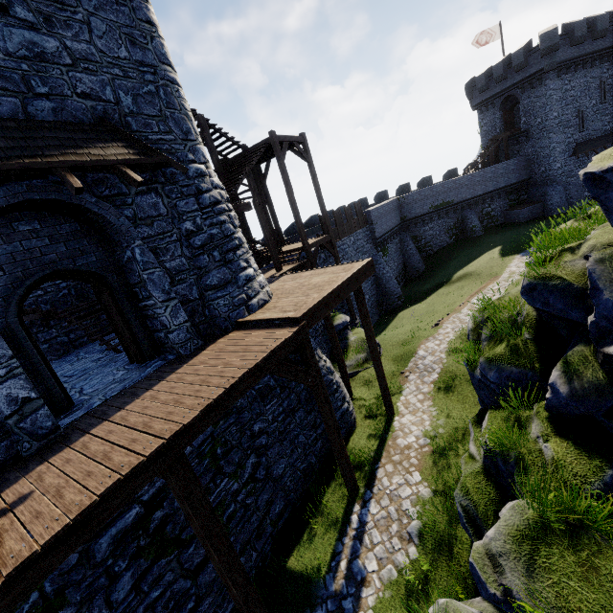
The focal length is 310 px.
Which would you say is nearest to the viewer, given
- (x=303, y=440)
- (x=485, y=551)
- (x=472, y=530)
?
(x=485, y=551)

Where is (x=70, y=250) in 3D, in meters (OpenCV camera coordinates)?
(-5.36, -1.27, 6.95)

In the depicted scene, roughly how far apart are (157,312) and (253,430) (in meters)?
4.27

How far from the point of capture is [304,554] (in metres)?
8.20

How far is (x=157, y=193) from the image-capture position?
784 cm

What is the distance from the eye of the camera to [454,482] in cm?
833

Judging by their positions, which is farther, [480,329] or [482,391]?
[480,329]

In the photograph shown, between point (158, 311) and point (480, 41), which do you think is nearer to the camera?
point (158, 311)

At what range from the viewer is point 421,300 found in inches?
1054

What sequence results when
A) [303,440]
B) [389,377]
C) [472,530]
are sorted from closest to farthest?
[472,530] < [303,440] < [389,377]

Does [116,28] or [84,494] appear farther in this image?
[116,28]

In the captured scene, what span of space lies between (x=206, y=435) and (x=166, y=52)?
34.0 feet

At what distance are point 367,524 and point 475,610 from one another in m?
3.71

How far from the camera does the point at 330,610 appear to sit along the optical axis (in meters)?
6.86

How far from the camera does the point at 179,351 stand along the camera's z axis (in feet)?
26.1

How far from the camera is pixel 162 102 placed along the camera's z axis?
8156 mm

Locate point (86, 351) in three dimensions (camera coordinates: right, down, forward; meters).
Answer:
(-8.52, 1.73, 11.88)

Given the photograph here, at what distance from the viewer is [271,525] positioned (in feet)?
28.4

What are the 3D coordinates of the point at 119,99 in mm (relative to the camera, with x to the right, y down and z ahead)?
(-4436, -4913, 7262)

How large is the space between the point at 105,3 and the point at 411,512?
1458 cm

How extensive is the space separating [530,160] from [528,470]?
137ft

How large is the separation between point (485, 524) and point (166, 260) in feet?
29.7

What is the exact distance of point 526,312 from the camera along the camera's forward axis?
27.2ft
